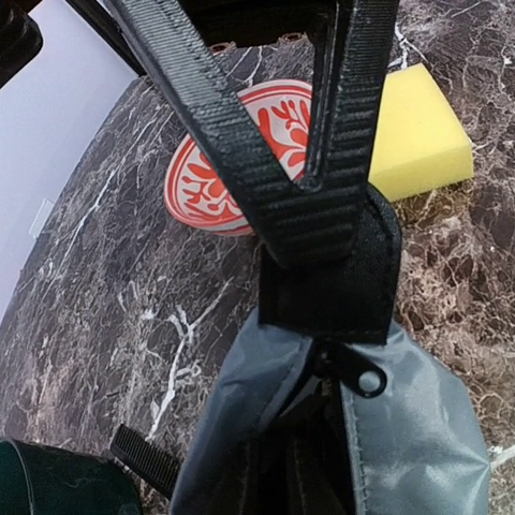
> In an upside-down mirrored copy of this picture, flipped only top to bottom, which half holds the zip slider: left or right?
Right.
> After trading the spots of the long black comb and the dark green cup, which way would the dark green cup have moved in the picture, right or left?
Right.
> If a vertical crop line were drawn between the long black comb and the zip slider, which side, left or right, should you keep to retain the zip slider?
Right.
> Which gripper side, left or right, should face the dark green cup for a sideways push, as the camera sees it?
Left.
